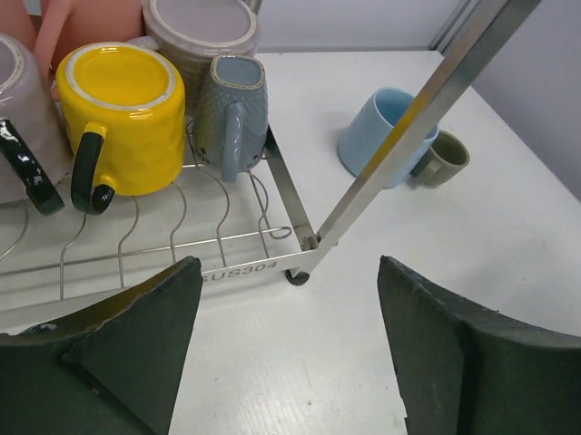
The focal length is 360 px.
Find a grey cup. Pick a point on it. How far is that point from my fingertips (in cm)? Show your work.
Where the fingertips would meet: pixel (291, 264), depth ≈ 14.9 cm
Grey cup: pixel (447, 158), depth ≈ 48.9 cm
Forward = object depth − fingertip depth = 48.9 − 14.9 = 34.0 cm
Right of the fingertips ≈ 21.6 cm
Down from the fingertips ≈ -10.5 cm
Distance = √(forward² + right² + down²) = √(34.0² + 21.6² + (-10.5)²) = 41.6 cm
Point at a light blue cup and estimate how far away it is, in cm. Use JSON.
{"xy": [368, 130], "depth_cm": 41.8}
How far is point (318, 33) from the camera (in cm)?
59.9
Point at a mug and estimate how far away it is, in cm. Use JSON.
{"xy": [120, 90], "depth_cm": 23.9}
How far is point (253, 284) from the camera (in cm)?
33.6
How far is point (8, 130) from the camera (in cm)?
20.9
